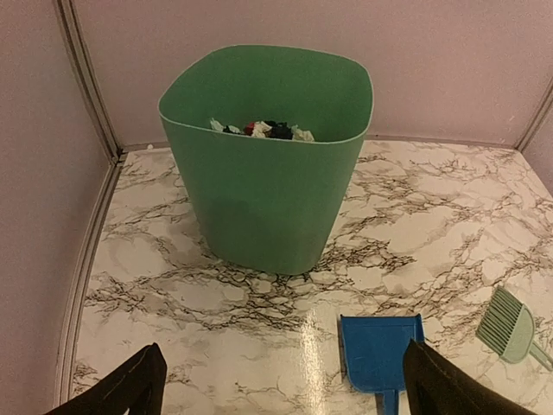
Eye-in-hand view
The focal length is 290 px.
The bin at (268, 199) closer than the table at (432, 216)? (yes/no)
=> yes
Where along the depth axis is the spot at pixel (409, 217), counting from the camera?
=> That's 50.9 centimetres.
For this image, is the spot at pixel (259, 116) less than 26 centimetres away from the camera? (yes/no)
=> no
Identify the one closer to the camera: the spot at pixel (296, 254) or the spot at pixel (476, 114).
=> The spot at pixel (296, 254), it seems.
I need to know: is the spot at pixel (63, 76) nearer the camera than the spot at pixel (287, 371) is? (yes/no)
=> no
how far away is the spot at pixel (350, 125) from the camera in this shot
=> Roughly 35.3 centimetres.
